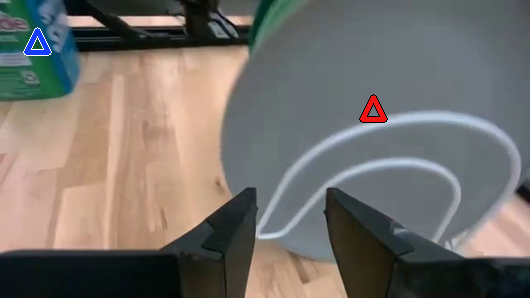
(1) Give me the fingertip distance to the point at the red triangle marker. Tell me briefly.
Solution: My estimate: 4.3 in.
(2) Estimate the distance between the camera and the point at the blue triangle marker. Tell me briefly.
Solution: It's roughly 13.7 in from the lens.
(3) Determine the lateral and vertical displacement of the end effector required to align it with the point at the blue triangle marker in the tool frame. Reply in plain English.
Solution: 12.4 in to the left and 2.7 in up in the gripper's frame.
